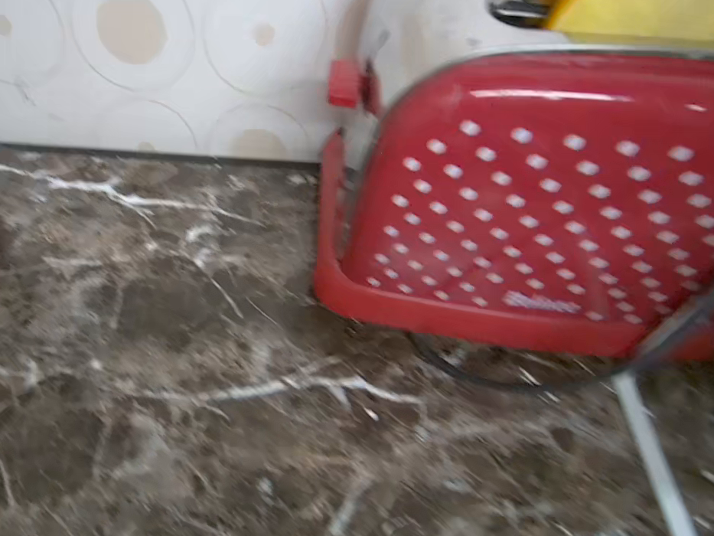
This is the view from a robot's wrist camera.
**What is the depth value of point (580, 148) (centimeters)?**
27.4

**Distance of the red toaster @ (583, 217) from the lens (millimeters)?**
305

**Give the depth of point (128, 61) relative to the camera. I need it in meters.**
0.418

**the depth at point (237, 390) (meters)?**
0.335

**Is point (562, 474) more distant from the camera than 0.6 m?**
No

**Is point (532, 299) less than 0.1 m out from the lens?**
No

